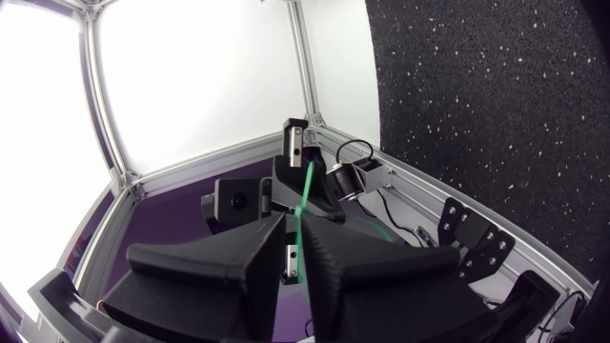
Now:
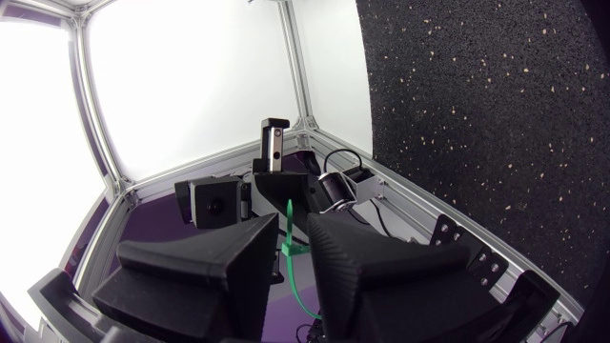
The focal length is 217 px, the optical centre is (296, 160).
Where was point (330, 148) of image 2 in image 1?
[337, 142]
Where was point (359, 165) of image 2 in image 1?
[370, 155]
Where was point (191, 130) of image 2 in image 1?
[199, 124]
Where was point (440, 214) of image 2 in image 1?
[448, 198]
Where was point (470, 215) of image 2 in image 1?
[476, 197]
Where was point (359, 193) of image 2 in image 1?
[368, 184]
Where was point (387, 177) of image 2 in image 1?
[395, 166]
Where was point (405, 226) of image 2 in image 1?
[413, 213]
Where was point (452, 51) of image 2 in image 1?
[454, 46]
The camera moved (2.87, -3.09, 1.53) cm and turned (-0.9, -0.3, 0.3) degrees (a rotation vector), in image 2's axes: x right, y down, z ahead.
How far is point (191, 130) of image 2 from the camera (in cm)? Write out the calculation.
In image 1: (199, 124)
Lens distortion: too large to triangulate
Depth ≈ 67.8 cm
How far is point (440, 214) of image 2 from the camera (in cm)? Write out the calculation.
In image 1: (448, 198)
Lens distortion: too large to triangulate
Depth ≈ 29.4 cm
